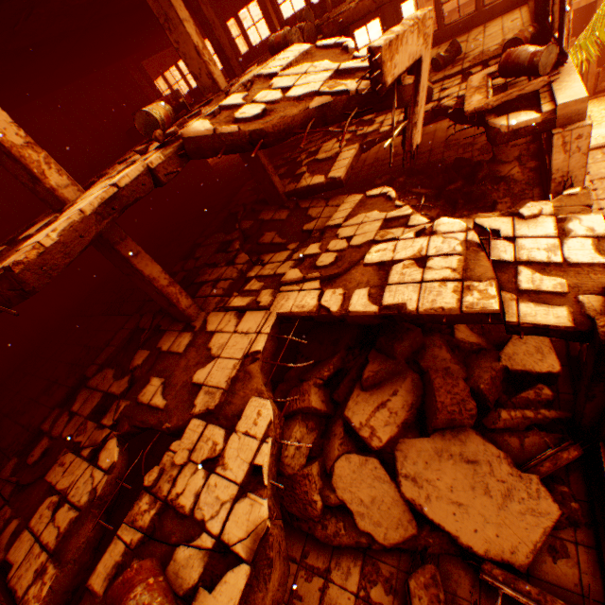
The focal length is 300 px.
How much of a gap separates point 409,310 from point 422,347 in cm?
222

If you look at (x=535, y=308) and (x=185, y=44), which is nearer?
(x=535, y=308)

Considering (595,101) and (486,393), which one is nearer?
(486,393)

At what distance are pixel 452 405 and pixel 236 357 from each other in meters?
3.71

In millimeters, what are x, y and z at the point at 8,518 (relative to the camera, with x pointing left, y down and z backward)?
(5175, 3796, -5316)

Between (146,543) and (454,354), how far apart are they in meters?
5.93

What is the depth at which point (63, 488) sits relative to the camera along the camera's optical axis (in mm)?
5152

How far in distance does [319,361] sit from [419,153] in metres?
11.5

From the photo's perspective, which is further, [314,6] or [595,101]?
[595,101]

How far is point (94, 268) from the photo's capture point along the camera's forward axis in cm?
1207

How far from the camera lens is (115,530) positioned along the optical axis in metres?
7.63

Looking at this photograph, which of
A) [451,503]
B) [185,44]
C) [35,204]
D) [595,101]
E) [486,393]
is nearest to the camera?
[451,503]

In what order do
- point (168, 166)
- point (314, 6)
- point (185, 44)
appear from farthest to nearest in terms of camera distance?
point (314, 6) > point (185, 44) > point (168, 166)

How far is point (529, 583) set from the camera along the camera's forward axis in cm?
386

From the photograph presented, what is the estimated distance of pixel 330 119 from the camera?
433cm

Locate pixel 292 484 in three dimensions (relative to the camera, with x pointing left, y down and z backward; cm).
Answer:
(17, 316, -525)

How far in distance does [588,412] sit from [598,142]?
2289 cm

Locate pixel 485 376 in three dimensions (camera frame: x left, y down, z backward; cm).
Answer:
(-327, 133, -541)

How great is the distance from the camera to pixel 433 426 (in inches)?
203

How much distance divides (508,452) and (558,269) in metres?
2.97

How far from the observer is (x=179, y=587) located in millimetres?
3271

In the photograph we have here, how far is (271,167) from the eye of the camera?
9250mm

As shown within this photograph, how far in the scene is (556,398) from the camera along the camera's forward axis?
5.31m
